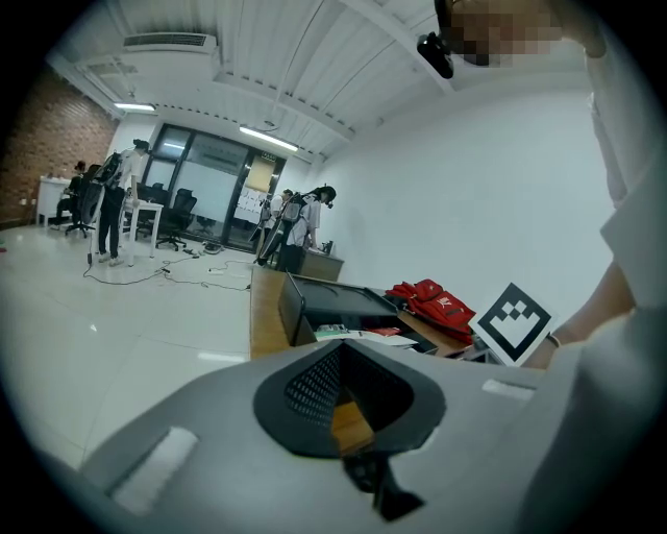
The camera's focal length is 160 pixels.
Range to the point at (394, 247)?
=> 50.4 inches.
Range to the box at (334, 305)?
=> 11.0 inches.
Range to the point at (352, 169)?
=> 81.4 inches.
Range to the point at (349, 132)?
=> 85.2 inches.
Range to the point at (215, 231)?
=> 120.8 inches.
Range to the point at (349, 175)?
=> 82.6 inches.
